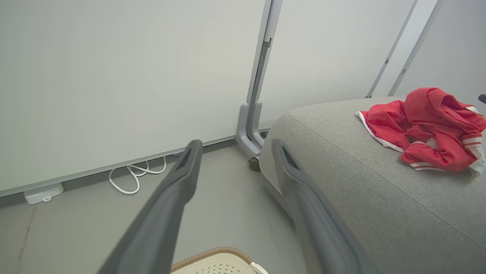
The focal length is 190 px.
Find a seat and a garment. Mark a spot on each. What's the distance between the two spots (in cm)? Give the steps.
Seat: at (412, 211), depth: about 30.6 cm
Garment: at (431, 126), depth: about 35.8 cm
Difference in the image plane: about 17.2 cm
Depth difference = 35.8 - 30.6 = 5.2 cm
Total distance = sqrt(difference in the image plane^2 + depth difference^2) = sqrt(17.2^2 + 5.2^2) = 18.0 cm
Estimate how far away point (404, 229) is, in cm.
30.8
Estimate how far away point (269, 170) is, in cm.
59.3
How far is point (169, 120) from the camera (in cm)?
64.3
